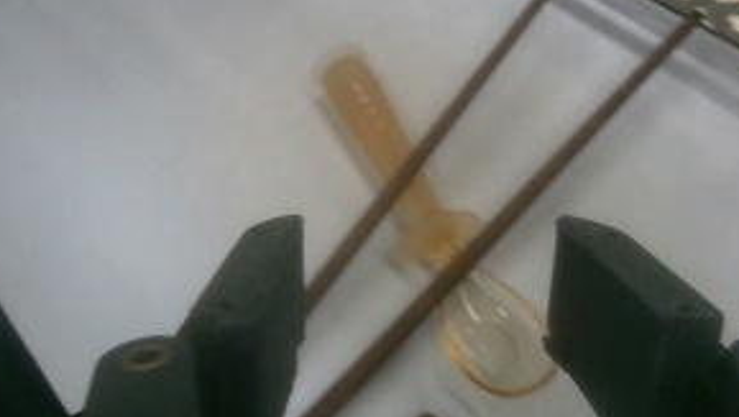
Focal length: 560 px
- measured distance the spot at pixel (x=374, y=400) to the amber spoon @ (x=438, y=244): 2.0 inches
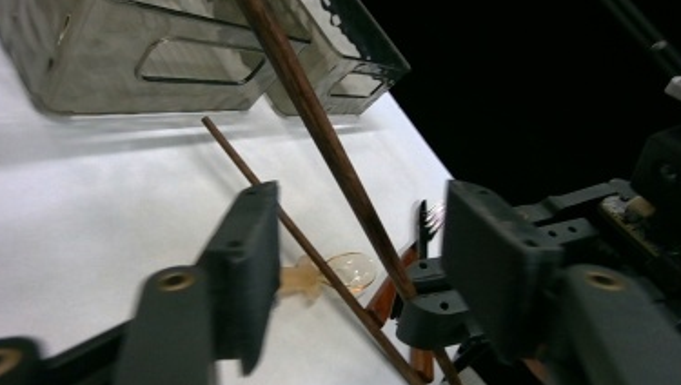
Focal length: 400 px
- measured distance the spot at pixel (x=124, y=80) to the spot at pixel (x=641, y=11): 42.9 inches
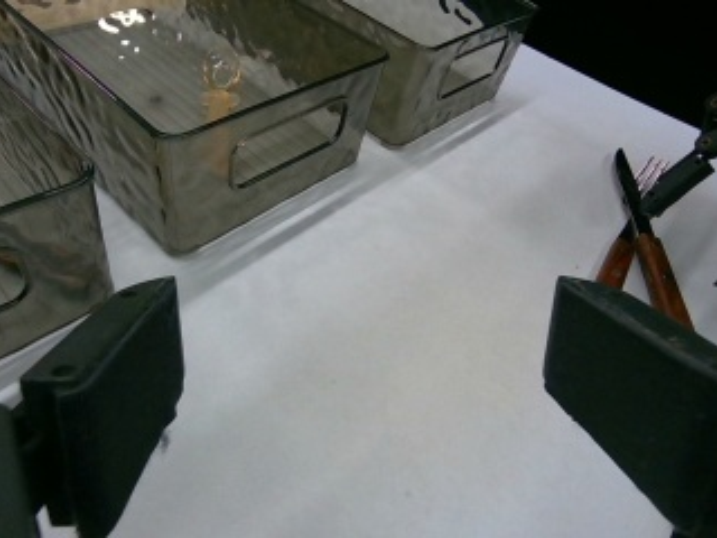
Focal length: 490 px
- measured distance the spot at pixel (x=54, y=382) to the spot at pixel (x=583, y=299): 3.3 inches
